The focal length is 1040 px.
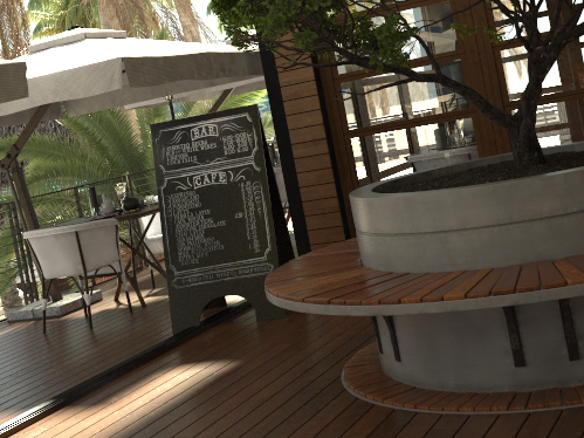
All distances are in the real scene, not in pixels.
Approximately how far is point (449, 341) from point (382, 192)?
100 cm

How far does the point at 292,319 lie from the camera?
6.67 metres

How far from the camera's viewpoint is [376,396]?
4.54 m

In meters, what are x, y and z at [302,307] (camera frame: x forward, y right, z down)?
(4.29, 0.04, 0.36)

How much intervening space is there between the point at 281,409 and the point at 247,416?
6.0 inches

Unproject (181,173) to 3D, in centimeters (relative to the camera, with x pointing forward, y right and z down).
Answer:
(703, -75, -31)

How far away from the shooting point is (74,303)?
874 cm

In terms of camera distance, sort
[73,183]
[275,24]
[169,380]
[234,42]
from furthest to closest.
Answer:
[73,183]
[169,380]
[234,42]
[275,24]

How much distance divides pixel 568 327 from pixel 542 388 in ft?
0.88

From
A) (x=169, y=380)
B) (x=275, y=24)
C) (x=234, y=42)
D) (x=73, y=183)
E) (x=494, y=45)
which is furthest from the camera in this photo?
(x=73, y=183)

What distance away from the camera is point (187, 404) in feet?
16.6

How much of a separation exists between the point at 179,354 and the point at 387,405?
6.92 feet

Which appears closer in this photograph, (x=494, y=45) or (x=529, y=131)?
(x=529, y=131)

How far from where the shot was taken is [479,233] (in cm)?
418

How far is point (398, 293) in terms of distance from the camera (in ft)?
13.2

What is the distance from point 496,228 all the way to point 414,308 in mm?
548

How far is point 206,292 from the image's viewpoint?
6886 mm

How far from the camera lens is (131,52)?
7.31 m

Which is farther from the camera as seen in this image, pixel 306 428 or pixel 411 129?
pixel 411 129

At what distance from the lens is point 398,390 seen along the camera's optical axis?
4.55 metres

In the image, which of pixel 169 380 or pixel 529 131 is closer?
pixel 529 131

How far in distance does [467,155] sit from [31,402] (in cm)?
381

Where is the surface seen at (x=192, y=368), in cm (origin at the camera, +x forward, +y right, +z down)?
(581, -55, 82)
